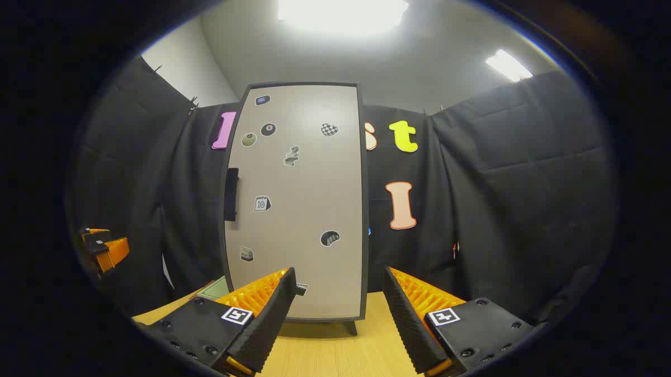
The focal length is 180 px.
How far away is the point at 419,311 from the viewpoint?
6.7 cm

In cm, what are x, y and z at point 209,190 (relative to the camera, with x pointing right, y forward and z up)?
(-75.5, 88.2, -0.3)

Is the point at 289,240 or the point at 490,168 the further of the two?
the point at 490,168

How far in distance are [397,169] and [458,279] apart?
84.5 cm

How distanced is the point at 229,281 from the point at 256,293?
41.9cm

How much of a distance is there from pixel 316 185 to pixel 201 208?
87.3 cm

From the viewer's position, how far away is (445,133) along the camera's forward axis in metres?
0.934

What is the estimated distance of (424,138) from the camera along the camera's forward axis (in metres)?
1.116

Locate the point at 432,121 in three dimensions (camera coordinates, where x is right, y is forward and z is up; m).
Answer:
(0.687, 1.068, 0.562)

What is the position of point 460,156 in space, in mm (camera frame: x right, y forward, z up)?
(699, 818, 213)

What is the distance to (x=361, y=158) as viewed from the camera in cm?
43.7

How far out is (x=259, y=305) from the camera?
0.077m

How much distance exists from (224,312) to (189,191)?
3.767ft

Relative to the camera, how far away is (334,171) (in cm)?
43.2

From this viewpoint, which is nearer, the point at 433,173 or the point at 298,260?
the point at 298,260

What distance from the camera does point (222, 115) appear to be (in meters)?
0.939

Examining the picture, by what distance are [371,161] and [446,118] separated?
0.635 m

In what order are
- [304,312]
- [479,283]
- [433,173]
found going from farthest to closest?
[433,173], [479,283], [304,312]

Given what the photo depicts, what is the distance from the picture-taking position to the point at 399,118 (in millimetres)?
1182

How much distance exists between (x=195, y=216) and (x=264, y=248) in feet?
2.569

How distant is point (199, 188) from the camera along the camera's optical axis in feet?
2.823

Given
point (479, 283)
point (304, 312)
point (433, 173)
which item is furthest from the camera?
point (433, 173)

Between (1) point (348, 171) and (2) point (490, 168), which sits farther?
(2) point (490, 168)
